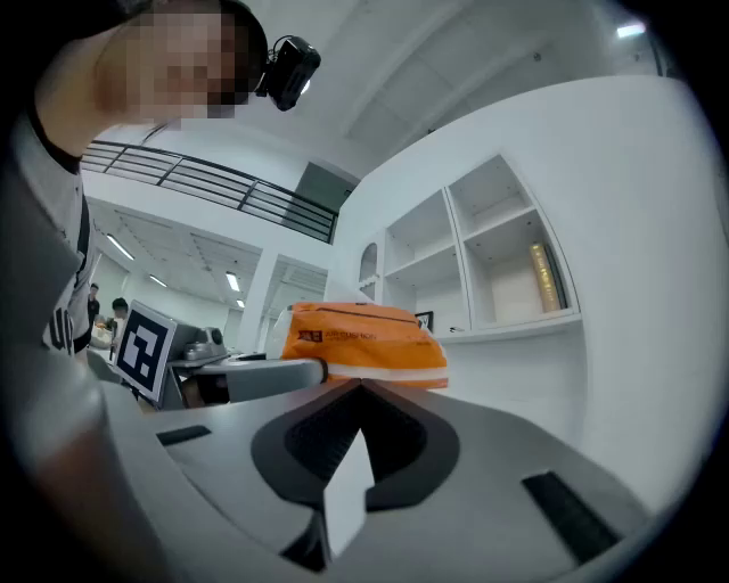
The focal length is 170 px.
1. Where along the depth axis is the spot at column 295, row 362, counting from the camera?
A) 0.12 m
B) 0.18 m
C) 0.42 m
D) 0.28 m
A) 0.12 m
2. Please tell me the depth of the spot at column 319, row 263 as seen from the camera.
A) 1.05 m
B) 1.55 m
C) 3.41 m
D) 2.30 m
D) 2.30 m
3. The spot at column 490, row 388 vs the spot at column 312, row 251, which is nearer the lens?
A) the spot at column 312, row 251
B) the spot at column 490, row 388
B) the spot at column 490, row 388
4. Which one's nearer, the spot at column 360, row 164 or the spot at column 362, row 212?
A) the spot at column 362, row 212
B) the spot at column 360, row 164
A) the spot at column 362, row 212
